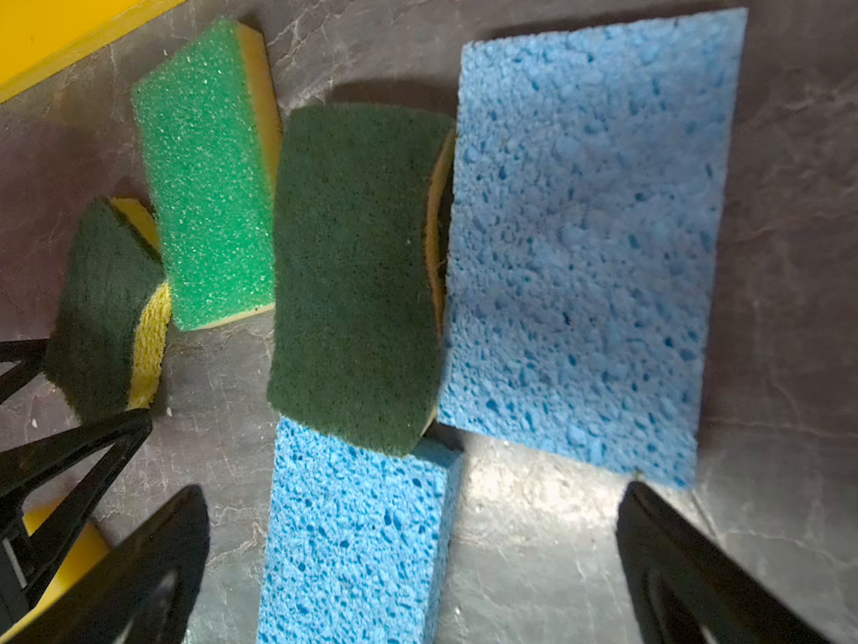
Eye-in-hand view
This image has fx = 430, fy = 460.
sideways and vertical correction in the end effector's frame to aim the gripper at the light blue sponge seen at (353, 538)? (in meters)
left 0.019 meters; down 0.073 meters
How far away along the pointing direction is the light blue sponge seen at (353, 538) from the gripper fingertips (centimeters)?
~4.2 centimeters
